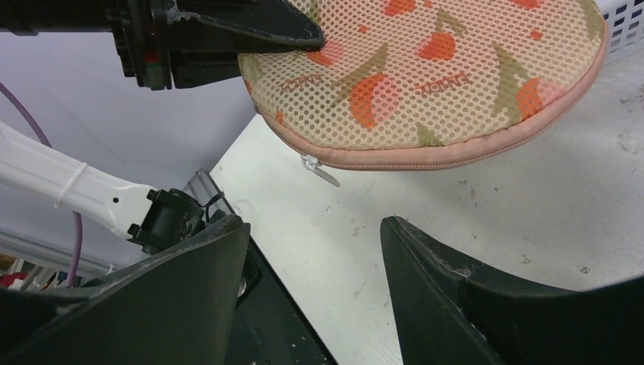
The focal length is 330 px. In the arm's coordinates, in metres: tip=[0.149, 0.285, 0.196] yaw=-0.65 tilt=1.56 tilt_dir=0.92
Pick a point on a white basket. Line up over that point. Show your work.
White basket: pixel (620, 23)
Spot straight below the gripper: (460, 323)
Gap right in the picture ≈ 0.192 m
Gap up in the picture ≈ 0.169 m
Picture right, in the arm's axes = (cos(yaw), sin(yaw)) = (cos(-0.65), sin(-0.65)) = (0.796, -0.605)
Picture up, in the arm's axes = (-sin(yaw), cos(yaw)) = (0.605, 0.796)
Move = gap right · picture right + gap up · picture up = 0.192 · (0.796, -0.605) + 0.169 · (0.605, 0.796) = (0.255, 0.018) m
Goal = tip + move = (0.149, 0.285) + (0.255, 0.018) = (0.404, 0.303) m
Length of the move = √(0.255² + 0.018²) = 0.256 m
Lined up before the move (within 0.02 m)? 0.256 ≥ 0.02, so no
